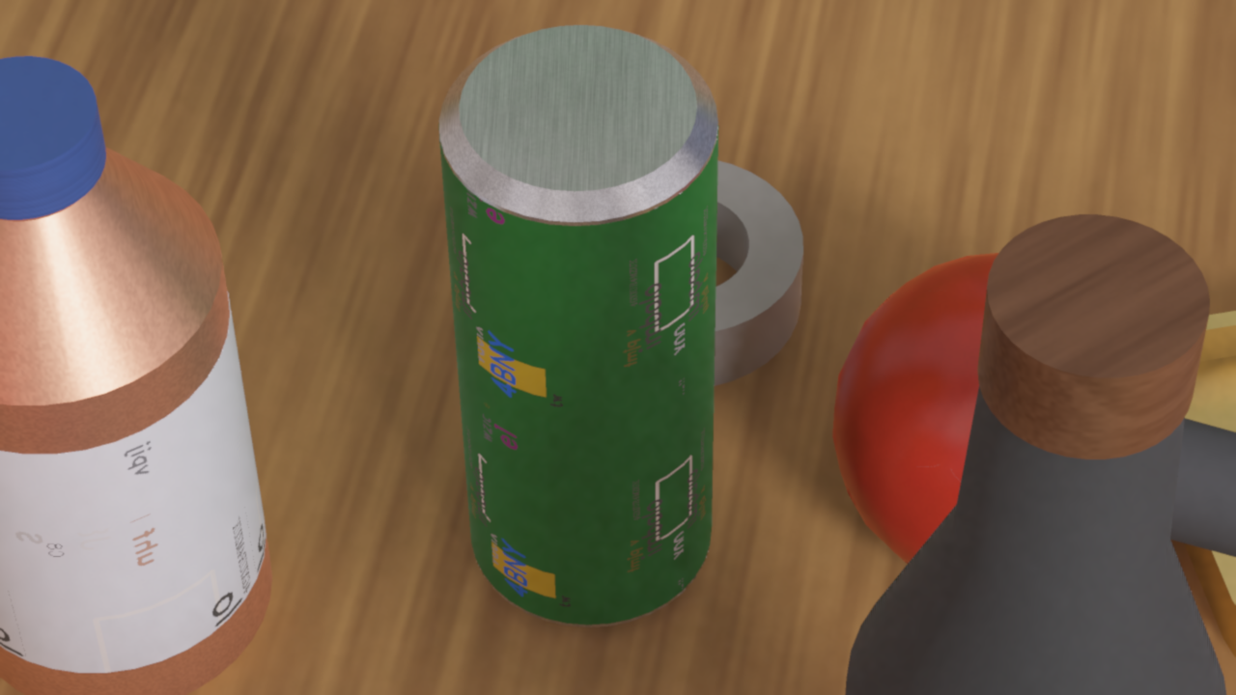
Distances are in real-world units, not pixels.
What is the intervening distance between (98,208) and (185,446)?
0.055m

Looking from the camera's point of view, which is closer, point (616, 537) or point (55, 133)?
point (55, 133)

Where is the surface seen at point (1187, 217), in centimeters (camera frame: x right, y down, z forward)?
(13.8, -3.1, 74.3)

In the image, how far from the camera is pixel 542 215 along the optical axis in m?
0.565

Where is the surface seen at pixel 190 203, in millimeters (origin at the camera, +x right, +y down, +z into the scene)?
(-84, -28, 604)

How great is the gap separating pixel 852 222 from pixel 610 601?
5.38 inches

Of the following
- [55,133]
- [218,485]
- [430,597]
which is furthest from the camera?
[430,597]

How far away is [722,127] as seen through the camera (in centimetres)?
76.5

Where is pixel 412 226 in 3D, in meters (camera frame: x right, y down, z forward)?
(-0.050, -0.029, 0.744)

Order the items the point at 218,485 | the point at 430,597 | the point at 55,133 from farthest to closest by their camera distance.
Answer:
the point at 430,597 → the point at 218,485 → the point at 55,133

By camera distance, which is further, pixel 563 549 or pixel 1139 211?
pixel 1139 211

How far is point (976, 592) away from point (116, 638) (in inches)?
9.47

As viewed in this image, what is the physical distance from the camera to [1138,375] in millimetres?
406

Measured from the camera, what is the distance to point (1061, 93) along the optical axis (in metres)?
0.772

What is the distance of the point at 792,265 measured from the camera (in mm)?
708

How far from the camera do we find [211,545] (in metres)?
0.628

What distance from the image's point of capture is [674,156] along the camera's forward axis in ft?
1.871

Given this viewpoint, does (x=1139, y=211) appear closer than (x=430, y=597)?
No

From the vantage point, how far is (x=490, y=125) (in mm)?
576

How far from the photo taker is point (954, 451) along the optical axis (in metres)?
0.623

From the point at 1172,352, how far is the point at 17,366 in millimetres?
249

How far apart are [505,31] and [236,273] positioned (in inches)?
4.13

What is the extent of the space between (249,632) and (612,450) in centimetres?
9.9
